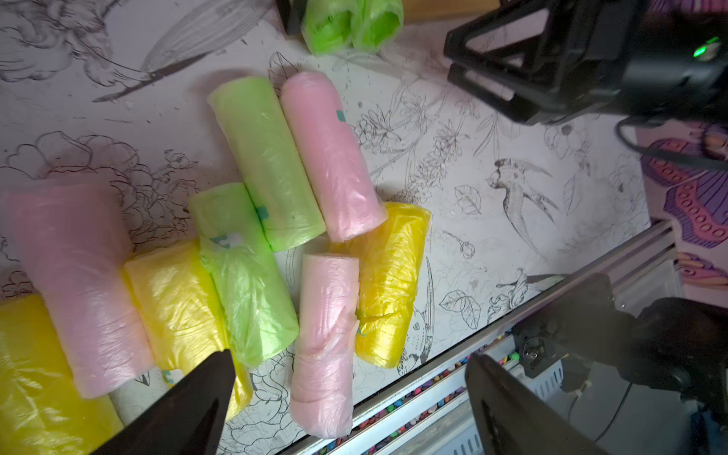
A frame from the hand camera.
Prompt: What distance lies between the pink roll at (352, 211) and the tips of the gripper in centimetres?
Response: 14.5 cm.

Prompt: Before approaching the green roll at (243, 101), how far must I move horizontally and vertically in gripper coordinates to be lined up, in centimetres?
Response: Left: 8.4 cm, up: 7.7 cm.

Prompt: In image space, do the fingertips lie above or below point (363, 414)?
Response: Above.

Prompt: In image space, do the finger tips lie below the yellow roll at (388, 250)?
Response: Yes.

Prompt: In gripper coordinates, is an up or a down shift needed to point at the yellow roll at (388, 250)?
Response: Down.

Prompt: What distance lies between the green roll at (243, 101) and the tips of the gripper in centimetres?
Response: 19.4 cm.

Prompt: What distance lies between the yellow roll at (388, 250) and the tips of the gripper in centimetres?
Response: 15.1 cm.

